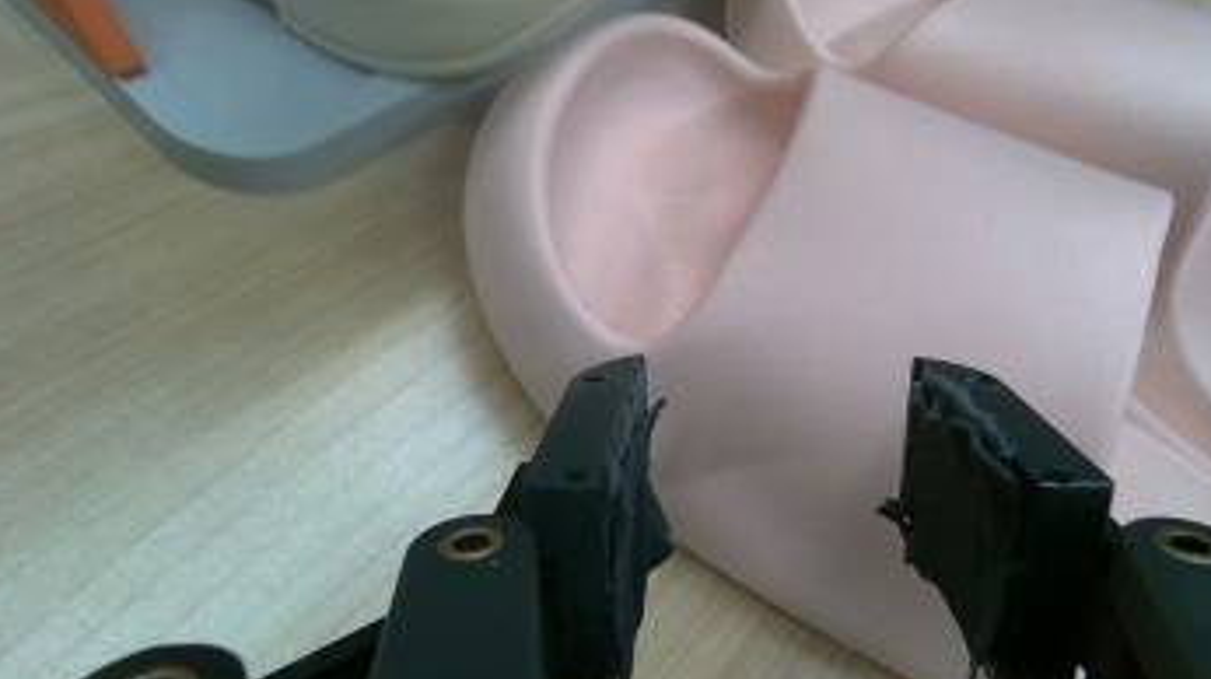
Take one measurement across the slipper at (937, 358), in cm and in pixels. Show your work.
Actual size: about 10.6 cm
Endpoints: (797, 613), (1050, 156)
Size in pixels = sqrt((1050 - 797)^2 + (613 - 156)^2) = 522 px
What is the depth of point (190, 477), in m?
0.140
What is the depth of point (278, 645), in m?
0.135
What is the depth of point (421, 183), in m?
0.181
